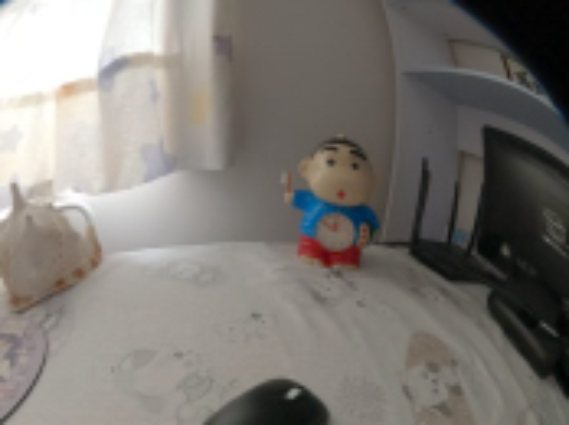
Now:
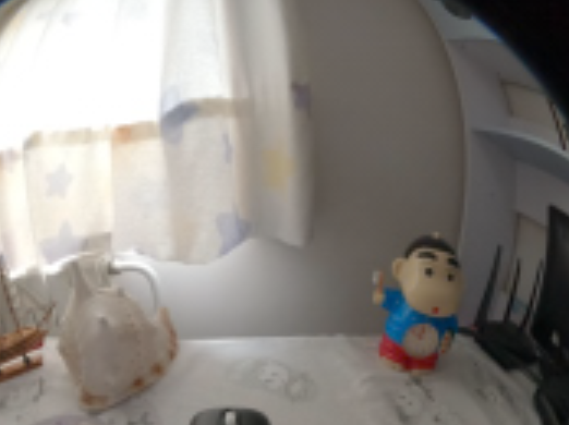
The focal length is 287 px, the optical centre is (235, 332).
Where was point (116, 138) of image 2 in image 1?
[60, 94]
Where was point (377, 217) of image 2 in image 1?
[301, 146]
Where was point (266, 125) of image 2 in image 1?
[192, 73]
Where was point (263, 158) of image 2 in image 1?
[188, 100]
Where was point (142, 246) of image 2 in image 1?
[78, 184]
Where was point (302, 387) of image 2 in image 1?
[211, 276]
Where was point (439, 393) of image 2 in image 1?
[365, 286]
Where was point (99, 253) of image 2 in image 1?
[42, 198]
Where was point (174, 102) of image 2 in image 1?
[110, 59]
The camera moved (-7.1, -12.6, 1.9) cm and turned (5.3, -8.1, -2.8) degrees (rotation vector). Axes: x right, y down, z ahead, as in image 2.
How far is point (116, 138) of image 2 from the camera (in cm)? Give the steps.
In image 1: (60, 94)
Lens distortion: too large to triangulate
Depth by eye ≈ 44.4 cm
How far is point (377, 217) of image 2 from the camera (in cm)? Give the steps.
In image 1: (301, 146)
Lens distortion: too large to triangulate
Depth by eye ≈ 59.8 cm
